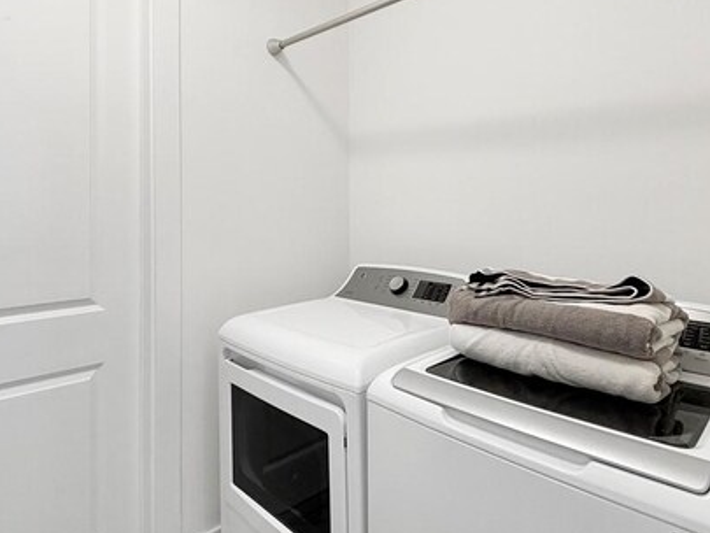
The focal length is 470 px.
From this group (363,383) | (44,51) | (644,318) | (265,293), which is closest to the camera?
(644,318)

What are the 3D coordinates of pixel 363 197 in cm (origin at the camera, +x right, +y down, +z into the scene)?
(3, -29, 199)

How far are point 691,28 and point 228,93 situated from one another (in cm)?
130

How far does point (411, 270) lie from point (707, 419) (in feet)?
3.05

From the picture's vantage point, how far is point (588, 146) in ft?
4.62

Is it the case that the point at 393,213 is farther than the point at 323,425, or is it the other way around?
the point at 393,213

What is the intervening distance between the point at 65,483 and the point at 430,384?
112cm

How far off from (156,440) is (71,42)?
1.19 meters

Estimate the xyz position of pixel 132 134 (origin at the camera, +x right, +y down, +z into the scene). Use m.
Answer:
(-0.68, -0.40, 1.38)

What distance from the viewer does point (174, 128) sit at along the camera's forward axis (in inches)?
55.8

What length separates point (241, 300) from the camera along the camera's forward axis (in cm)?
162

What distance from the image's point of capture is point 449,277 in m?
1.50

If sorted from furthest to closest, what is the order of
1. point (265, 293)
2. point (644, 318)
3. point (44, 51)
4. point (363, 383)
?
point (265, 293) → point (44, 51) → point (363, 383) → point (644, 318)

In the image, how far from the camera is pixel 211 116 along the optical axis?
4.98 ft

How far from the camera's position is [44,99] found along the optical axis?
1.22m

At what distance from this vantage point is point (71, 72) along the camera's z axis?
4.15ft

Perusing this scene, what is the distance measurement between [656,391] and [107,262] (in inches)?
53.4

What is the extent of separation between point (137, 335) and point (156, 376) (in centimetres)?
14

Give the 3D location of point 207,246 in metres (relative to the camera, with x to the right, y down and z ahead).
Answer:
(-0.49, -0.07, 1.52)

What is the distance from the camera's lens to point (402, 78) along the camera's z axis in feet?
5.99

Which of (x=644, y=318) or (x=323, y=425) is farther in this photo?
(x=323, y=425)

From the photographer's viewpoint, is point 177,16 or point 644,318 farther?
point 177,16

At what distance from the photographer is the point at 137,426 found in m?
1.41
